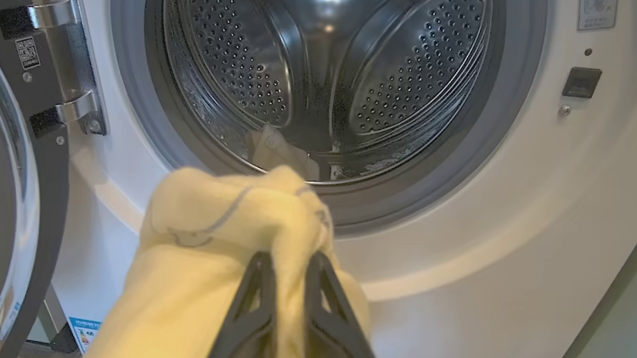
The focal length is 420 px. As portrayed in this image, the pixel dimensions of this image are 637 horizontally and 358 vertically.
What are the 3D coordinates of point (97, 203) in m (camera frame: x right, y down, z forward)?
(-0.219, 0.025, 0.401)

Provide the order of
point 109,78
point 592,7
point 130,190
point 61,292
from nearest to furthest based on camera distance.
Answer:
1. point 592,7
2. point 109,78
3. point 130,190
4. point 61,292

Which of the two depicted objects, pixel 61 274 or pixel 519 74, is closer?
pixel 519 74

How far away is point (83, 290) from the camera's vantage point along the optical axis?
1.559 feet

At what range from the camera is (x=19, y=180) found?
8.60 inches

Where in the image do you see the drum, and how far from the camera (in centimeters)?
(332, 49), 37.4 centimeters

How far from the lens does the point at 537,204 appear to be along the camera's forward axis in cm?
36.8

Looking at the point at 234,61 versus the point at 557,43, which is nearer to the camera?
the point at 557,43

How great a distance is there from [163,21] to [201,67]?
69 mm

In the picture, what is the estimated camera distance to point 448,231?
40.1cm

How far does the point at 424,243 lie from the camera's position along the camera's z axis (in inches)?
16.18

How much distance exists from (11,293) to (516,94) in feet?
1.205

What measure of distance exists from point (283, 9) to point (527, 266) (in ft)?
1.050

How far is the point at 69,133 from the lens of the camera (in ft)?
1.193

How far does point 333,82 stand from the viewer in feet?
1.271

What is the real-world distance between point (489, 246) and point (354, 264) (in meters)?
0.130

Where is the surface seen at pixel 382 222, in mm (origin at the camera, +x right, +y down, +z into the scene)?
(62, 43, 404)

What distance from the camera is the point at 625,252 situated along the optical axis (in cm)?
37.5
